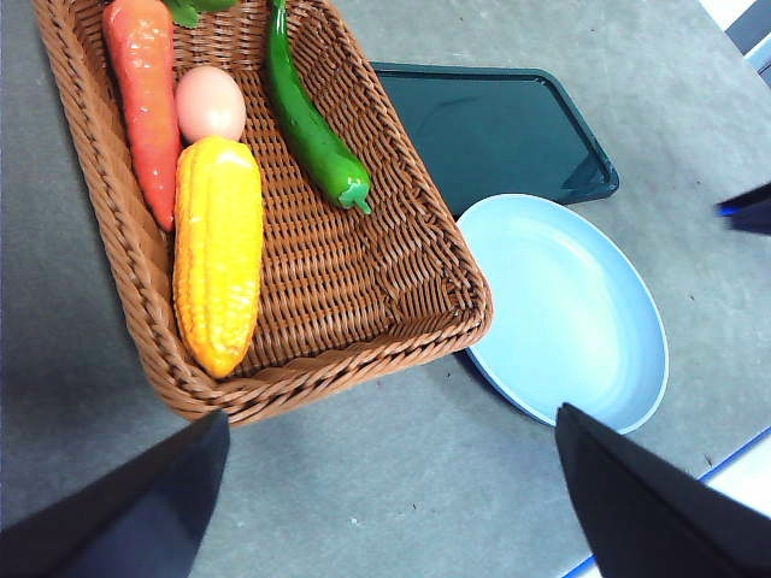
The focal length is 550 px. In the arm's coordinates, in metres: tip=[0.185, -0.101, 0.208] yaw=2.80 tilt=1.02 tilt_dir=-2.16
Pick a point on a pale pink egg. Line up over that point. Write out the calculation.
Pale pink egg: pixel (210, 104)
Spot straight below the gripper: (254, 561)
Offset right in the image ≈ -0.072 m
Offset up in the image ≈ 0.238 m
Image right, in the arm's axes = (cos(yaw), sin(yaw)) = (cos(2.80), sin(2.80)) = (-0.942, 0.335)
Image up, in the arm's axes = (-sin(yaw), cos(yaw)) = (-0.335, -0.942)
Move = offset right × image right + offset up × image up = -0.072 × (-0.942, 0.335) + 0.238 × (-0.335, -0.942) = (-0.012, -0.248) m
Goal = tip + move = (0.185, -0.101) + (-0.012, -0.248) = (0.173, -0.349) m
Length of the move = √((-0.012)² + (-0.248)²) = 0.248 m
Lined up already (within 0.02 m)? 0.248 ≥ 0.02, so no
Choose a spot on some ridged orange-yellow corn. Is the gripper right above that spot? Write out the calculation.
Ridged orange-yellow corn: pixel (217, 253)
Spot straight below the gripper: (254, 561)
Offset right in the image ≈ -0.049 m
Offset up in the image ≈ 0.128 m
Image right, in the arm's axes = (cos(yaw), sin(yaw)) = (cos(2.80), sin(2.80)) = (-0.942, 0.335)
Image up, in the arm's axes = (-sin(yaw), cos(yaw)) = (-0.335, -0.942)
Move = offset right × image right + offset up × image up = -0.049 × (-0.942, 0.335) + 0.128 × (-0.335, -0.942) = (0.003, -0.137) m
Goal = tip + move = (0.185, -0.101) + (0.003, -0.137) = (0.188, -0.238) m
Length of the move = √(0.003² + (-0.137)²) = 0.137 m
Lined up (within 0.02 m)? 0.137 ≥ 0.02, so no
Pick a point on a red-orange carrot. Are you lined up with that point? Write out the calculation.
Red-orange carrot: pixel (145, 96)
Spot straight below the gripper: (254, 561)
Offset right in the image ≈ -0.105 m
Offset up in the image ≈ 0.225 m
Image right, in the arm's axes = (cos(yaw), sin(yaw)) = (cos(2.80), sin(2.80)) = (-0.942, 0.335)
Image up, in the arm's axes = (-sin(yaw), cos(yaw)) = (-0.335, -0.942)
Move = offset right × image right + offset up × image up = -0.105 × (-0.942, 0.335) + 0.225 × (-0.335, -0.942) = (0.024, -0.247) m
Goal = tip + move = (0.185, -0.101) + (0.024, -0.247) = (0.209, -0.348) m
Length of the move = √(0.024² + (-0.247)²) = 0.248 m
Lined up (within 0.02 m)? 0.248 ≥ 0.02, so no
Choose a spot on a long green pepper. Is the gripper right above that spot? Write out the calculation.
Long green pepper: pixel (310, 125)
Spot straight below the gripper: (254, 561)
Offset right in the image ≈ -0.010 m, after correcting for the viewing angle (in raw pixels, the point is right of the landing spot)
Offset up in the image ≈ 0.260 m
Image right, in the arm's axes = (cos(yaw), sin(yaw)) = (cos(2.80), sin(2.80)) = (-0.942, 0.335)
Image up, in the arm's axes = (-sin(yaw), cos(yaw)) = (-0.335, -0.942)
Move = offset right × image right + offset up × image up = -0.010 × (-0.942, 0.335) + 0.260 × (-0.335, -0.942) = (-0.078, -0.248) m
Goal = tip + move = (0.185, -0.101) + (-0.078, -0.248) = (0.107, -0.349) m
Length of the move = √((-0.078)² + (-0.248)²) = 0.260 m
Lined up (within 0.02 m)? 0.260 ≥ 0.02, so no
